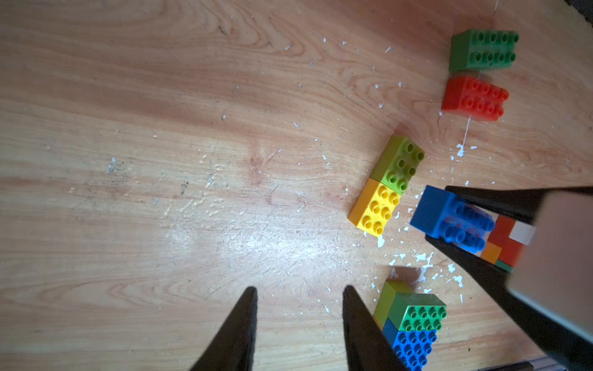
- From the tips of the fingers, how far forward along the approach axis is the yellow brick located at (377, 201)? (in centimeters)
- Measured along the approach axis, the fingertips are short of the yellow brick located at (377, 201) by 11.4 cm.
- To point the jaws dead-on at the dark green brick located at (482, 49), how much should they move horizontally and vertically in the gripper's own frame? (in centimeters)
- For the TCP to aim directly at the dark green brick located at (482, 49), the required in-plane correction is 17.9 cm to the right and 10.3 cm up.
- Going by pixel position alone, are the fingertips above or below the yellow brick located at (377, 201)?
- The fingertips appear below the yellow brick located at (377, 201) in the photo.
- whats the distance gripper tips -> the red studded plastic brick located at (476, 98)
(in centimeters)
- The red studded plastic brick located at (476, 98) lies roughly 25.6 cm from the fingertips.
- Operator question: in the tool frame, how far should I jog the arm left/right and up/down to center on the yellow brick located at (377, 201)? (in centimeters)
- The alignment correction needed for the yellow brick located at (377, 201) in the tool frame is 7.8 cm to the right and 2.4 cm down.
